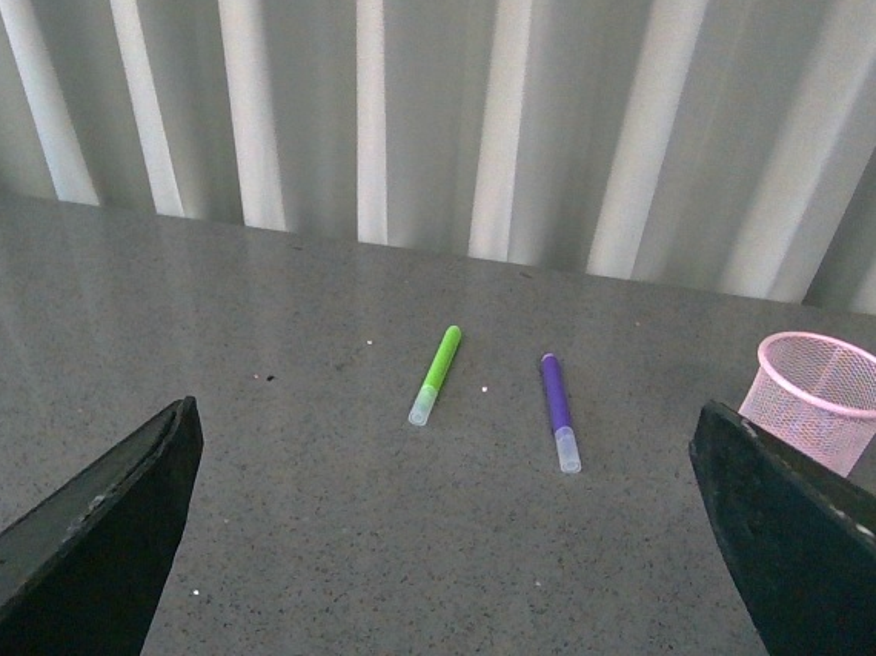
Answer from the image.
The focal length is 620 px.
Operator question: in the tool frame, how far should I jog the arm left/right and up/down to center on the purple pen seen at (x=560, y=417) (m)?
0.136 meters right; 0.269 meters down
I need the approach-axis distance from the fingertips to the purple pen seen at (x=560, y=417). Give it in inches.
12.2 inches
